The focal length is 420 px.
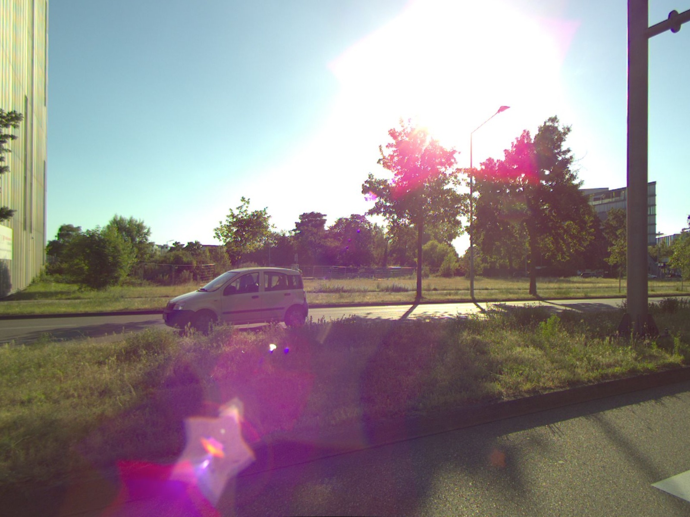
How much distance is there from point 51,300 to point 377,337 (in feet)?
53.0

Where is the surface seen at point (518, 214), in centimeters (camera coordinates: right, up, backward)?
(1099, 269, -2723)

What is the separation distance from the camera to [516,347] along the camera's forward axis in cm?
670

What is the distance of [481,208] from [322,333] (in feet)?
71.6

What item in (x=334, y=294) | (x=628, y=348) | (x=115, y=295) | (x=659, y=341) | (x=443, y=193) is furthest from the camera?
(x=443, y=193)

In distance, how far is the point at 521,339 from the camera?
7.39m

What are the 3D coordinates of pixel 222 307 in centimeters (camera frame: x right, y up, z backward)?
(-287, -110, -987)

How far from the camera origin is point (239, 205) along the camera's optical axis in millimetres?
18290

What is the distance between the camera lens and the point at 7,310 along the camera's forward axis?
44.5ft

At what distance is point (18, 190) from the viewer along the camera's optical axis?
25247 millimetres

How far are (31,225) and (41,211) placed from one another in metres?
5.14

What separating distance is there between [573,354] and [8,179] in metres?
27.7

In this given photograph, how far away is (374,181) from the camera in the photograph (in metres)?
23.2

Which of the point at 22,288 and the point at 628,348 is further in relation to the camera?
the point at 22,288

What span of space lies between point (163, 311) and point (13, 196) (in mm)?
16153

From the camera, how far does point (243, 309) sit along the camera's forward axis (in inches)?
393

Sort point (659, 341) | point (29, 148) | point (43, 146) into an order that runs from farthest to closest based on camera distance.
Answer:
1. point (43, 146)
2. point (29, 148)
3. point (659, 341)

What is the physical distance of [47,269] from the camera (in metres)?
34.5

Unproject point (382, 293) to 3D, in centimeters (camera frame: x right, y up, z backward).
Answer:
(221, -196, -2505)

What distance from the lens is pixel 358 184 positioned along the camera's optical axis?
2319 centimetres

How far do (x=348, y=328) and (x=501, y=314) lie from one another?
4799 mm

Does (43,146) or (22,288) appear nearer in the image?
(22,288)
